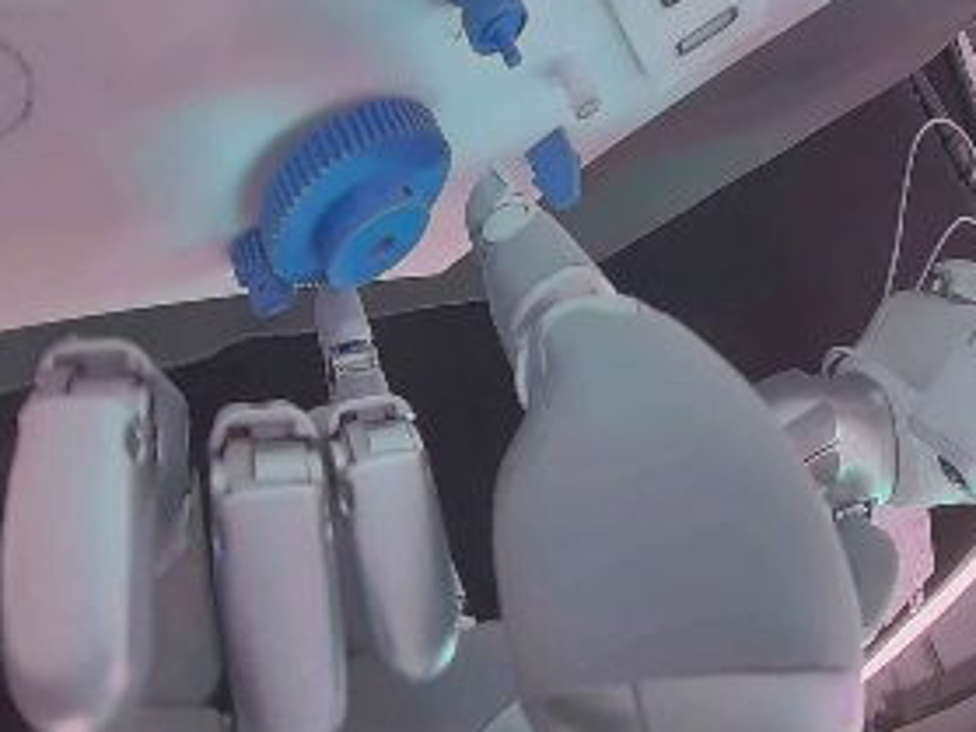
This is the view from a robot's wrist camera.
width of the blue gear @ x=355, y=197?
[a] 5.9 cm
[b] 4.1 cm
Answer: a
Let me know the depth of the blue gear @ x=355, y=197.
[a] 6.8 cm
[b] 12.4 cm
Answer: b
